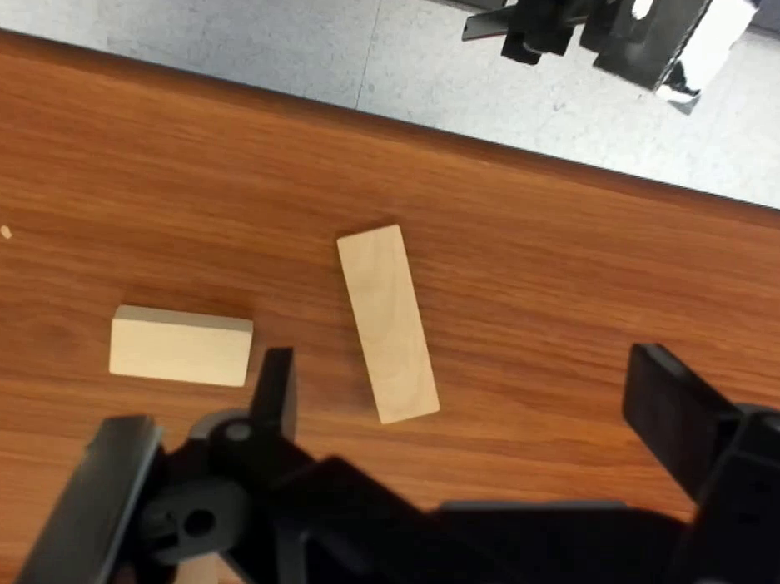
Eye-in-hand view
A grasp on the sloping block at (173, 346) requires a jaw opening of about 30mm.
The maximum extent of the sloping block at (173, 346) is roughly 60mm.
